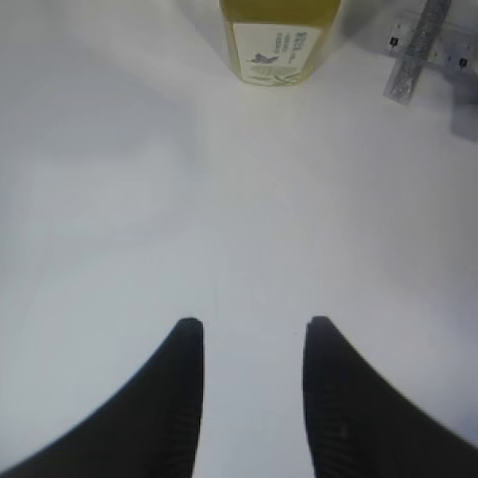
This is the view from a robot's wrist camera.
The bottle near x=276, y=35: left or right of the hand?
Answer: Going by the photo, right.
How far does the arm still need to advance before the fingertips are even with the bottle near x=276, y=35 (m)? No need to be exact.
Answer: About 0.17 metres, forward only.
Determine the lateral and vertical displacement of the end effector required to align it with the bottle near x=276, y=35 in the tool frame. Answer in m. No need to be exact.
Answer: Move the gripper 0.01 metres to the right and 0.07 metres up.
